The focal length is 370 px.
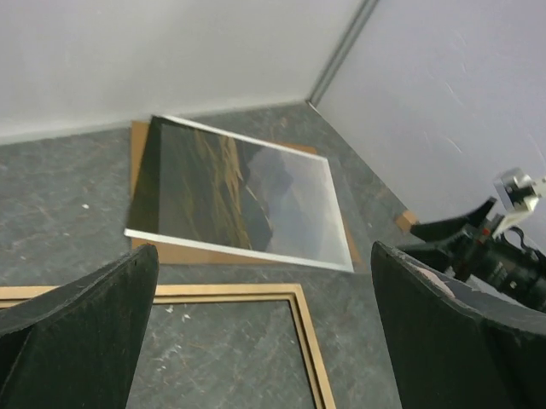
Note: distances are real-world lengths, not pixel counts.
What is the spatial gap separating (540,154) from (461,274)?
0.402m

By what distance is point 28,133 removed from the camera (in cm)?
58.3

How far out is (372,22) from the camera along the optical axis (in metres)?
0.854

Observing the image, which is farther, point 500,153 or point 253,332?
point 500,153

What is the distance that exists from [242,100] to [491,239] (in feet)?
2.005

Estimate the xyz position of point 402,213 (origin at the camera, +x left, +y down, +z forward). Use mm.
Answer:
(-295, 21, 848)

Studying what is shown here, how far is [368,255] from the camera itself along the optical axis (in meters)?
0.717

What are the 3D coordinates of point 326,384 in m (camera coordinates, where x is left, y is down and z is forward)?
(-0.072, 0.245, 0.498)

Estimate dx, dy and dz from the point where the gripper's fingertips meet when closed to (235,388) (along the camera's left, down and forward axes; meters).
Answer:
(0.044, 0.216, 0.319)

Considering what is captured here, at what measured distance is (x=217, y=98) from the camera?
808 mm

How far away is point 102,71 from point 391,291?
62.3 cm

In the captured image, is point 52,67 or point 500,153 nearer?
point 52,67

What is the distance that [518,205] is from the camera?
0.403 m

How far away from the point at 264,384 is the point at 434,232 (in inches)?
12.58

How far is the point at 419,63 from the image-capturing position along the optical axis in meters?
0.800

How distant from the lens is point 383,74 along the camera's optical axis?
86.9cm

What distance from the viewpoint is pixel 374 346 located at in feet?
1.934

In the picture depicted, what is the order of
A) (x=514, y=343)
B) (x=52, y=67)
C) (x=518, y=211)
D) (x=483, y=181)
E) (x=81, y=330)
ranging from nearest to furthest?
(x=514, y=343) → (x=81, y=330) → (x=518, y=211) → (x=52, y=67) → (x=483, y=181)

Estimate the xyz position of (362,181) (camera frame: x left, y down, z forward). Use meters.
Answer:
(-0.207, -0.055, 0.864)

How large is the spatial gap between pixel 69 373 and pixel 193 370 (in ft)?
1.381

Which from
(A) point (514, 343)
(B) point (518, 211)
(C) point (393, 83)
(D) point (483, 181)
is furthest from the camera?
(C) point (393, 83)

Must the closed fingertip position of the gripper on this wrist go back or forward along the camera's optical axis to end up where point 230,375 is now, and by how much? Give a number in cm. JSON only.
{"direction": "forward", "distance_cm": 32.6}

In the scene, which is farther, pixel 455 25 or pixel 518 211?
pixel 455 25

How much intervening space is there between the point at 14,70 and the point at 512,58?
82.7 centimetres

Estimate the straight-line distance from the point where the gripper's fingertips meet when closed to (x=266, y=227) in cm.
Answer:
50.4

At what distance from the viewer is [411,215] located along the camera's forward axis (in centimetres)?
80.6

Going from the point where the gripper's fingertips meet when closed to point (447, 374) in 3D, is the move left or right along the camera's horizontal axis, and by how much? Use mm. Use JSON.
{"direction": "right", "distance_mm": 46}
